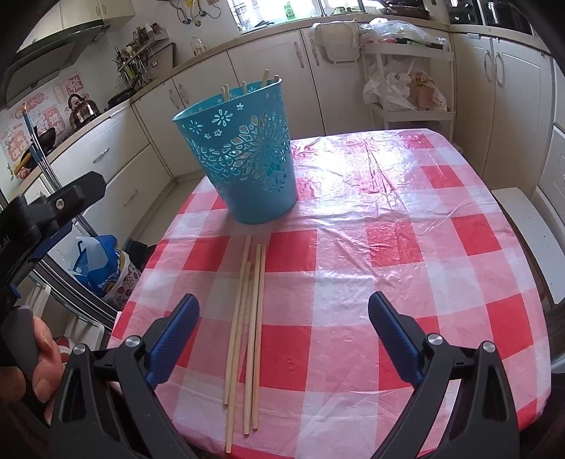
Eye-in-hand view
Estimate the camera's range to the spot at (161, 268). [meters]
About 0.262 meters.
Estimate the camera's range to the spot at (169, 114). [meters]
About 1.036 meters.
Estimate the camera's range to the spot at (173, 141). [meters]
About 1.184 meters.
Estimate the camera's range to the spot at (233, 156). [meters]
About 0.199 meters.
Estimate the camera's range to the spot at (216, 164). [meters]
About 0.208 meters.
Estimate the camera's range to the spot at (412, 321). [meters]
About 0.080 meters.
